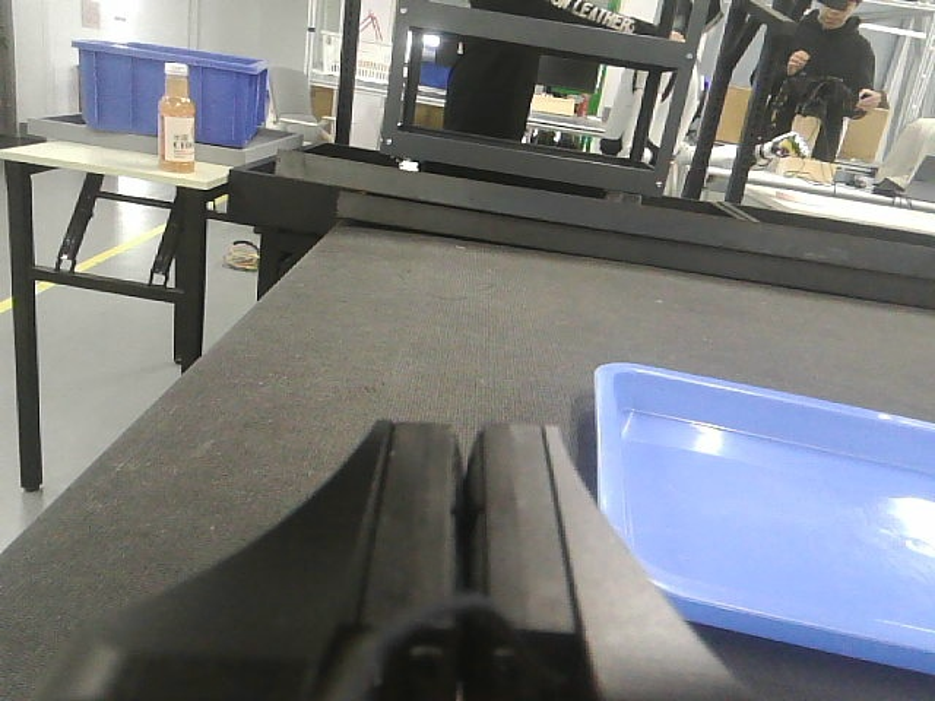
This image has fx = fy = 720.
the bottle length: 0.19 metres.
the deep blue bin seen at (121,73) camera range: 1.43 metres.
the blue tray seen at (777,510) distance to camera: 0.44 metres.
